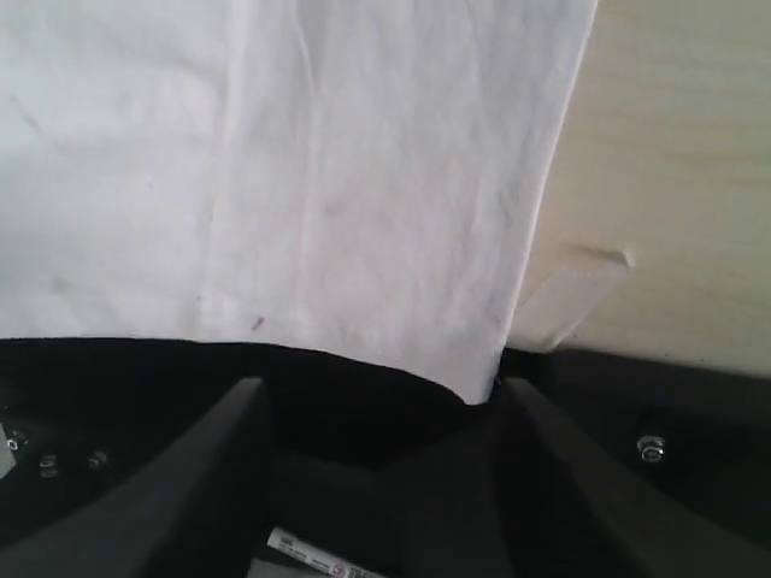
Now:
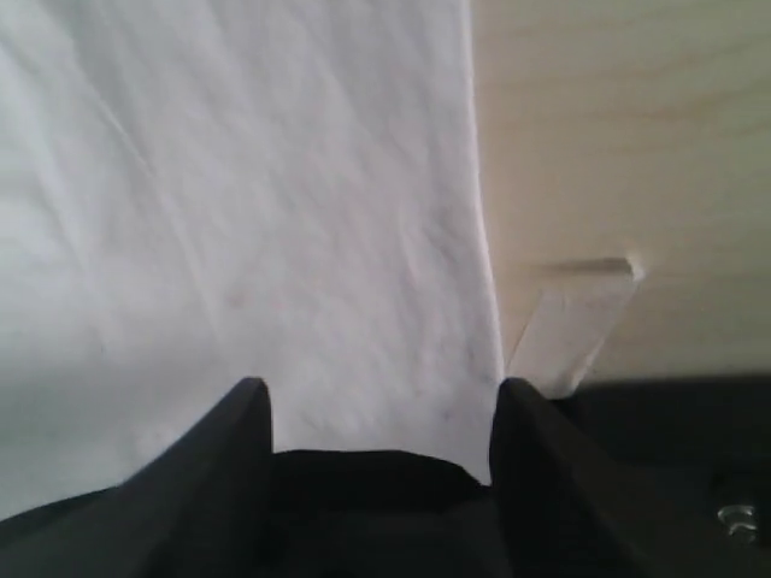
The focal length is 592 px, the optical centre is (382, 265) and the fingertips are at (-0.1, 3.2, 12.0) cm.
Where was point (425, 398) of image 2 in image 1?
[443, 328]
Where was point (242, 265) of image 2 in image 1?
[349, 183]
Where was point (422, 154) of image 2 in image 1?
[519, 137]
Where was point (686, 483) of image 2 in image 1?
[619, 420]
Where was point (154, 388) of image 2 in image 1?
[235, 263]
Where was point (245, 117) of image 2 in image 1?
[400, 74]
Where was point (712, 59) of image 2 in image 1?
[722, 128]
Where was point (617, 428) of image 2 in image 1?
[581, 374]
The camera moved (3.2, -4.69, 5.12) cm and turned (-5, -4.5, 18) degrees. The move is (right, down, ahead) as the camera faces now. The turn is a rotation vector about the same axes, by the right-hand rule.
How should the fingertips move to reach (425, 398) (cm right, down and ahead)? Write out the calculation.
Match in image 1: (443, 328)
Lens distortion: small
With the camera's turn undone = (443, 328) rotated by (5, 4.5, -18) degrees = (498, 248)
Parallax in y = 248 - 398 = -150 px
Pixels from centre = 248 - 265 = -17 px
Depth = (focal length * move down - pixels from centre * move ahead) / parallax = (592 * (-4.69) - (-17) * 5.12) / (-150) = (-2776.48 - (-87.04)) / (-150) = -2689.44 / (-150) = 17.9 cm
Right of the camera = (x - centre x) * depth / focal length = (425 - 382) * 17.9 / 592 = 1.3 cm
Down from the camera = (y - centre y) * depth / focal length = (398 - 265) * 17.9 / 592 = 4.0 cm
Offset = (right, down, depth) - fingertips = (1.3, 4.0, 17.9) - (-0.1, 3.2, 12.0) = (1.4, 0.8, 5.9) cm
Between the fingers? no
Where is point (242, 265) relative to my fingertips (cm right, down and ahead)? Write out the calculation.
Match in image 1: (349, 183)
Lens distortion: small
With the camera's turn undone = (349, 183) rotated by (5, 4.5, -18) degrees = (363, 138)
Parallax in y = 138 - 265 = -127 px
Pixels from centre = 138 - 265 = -127 px
Depth = (focal length * move down - pixels from centre * move ahead) / parallax = (592 * (-4.69) - (-127) * 5.12) / (-127) = (-2776.48 - (-650.24)) / (-127) = -2126.24 / (-127) = 16.7 cm
Right of the camera = (x - centre x) * depth / focal length = (242 - 382) * 16.7 / 592 = -3.9 cm
Down from the camera = (y - centre y) * depth / focal length = (265 - 265) * 16.7 / 592 = 0.0 cm
Offset = (right, down, depth) - fingertips = (-3.9, 0.0, 16.7) - (-0.1, 3.2, 12.0) = (-3.8, -3.2, 4.7) cm
Between the fingers? no
